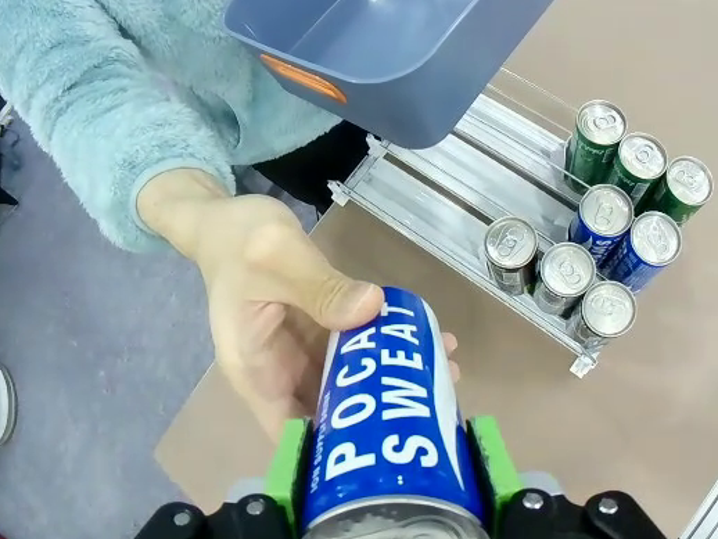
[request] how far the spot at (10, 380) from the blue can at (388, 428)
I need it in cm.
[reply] 237.0 cm
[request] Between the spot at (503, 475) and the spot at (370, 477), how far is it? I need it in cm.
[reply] 3.4 cm
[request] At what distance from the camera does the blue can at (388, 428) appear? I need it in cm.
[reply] 12.1 cm
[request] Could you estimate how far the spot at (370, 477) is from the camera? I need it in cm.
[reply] 10.5 cm
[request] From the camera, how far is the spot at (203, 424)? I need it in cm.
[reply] 62.1 cm
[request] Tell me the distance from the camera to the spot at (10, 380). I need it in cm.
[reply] 182.4 cm
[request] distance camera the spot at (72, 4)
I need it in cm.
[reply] 36.6 cm
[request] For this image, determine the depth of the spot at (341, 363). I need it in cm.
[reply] 16.2 cm
